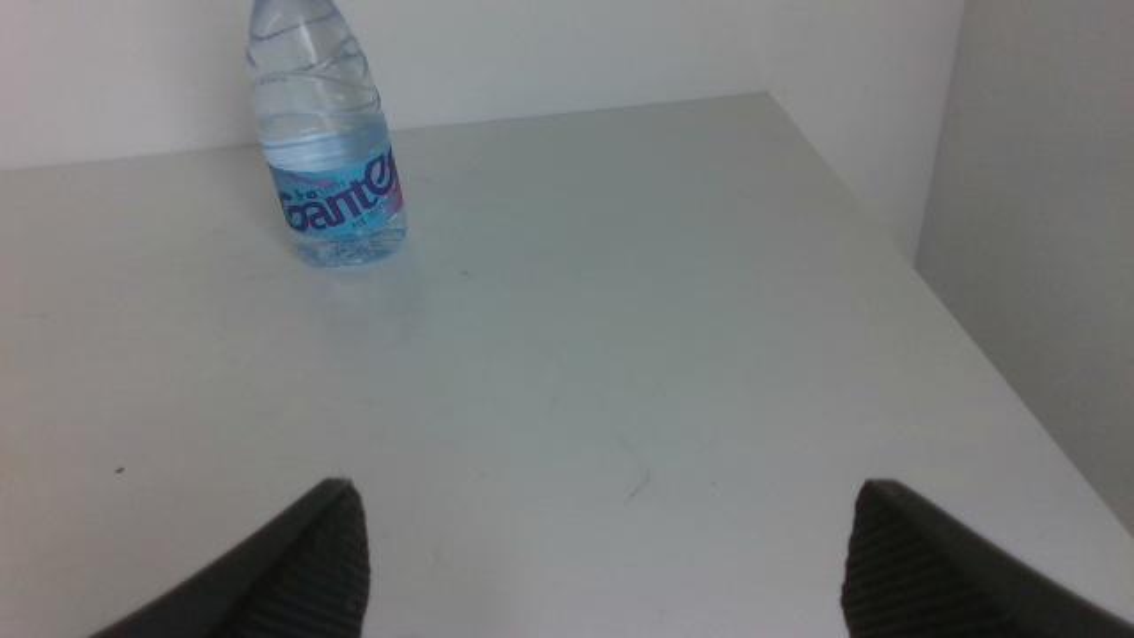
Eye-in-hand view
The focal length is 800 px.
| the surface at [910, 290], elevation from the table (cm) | 0.0 |
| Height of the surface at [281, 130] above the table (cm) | 8.5 |
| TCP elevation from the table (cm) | 13.3 |
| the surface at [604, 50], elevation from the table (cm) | 4.9 |
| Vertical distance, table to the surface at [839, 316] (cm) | 0.0 |
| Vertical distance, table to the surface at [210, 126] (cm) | 2.2 |
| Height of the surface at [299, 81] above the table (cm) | 10.9 |
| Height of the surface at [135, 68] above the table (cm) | 7.1 |
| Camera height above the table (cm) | 22.7 |
